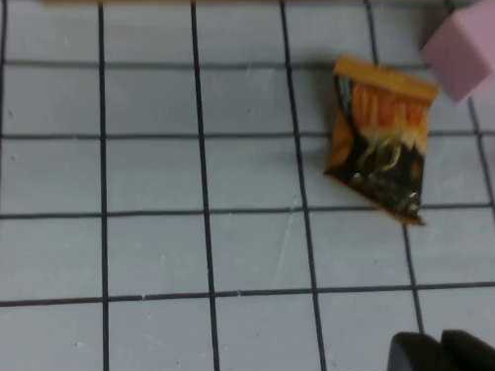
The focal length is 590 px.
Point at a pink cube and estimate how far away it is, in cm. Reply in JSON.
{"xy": [473, 42], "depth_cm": 29.3}
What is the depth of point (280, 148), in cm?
30.2
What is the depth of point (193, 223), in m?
0.285
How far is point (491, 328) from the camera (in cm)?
28.4
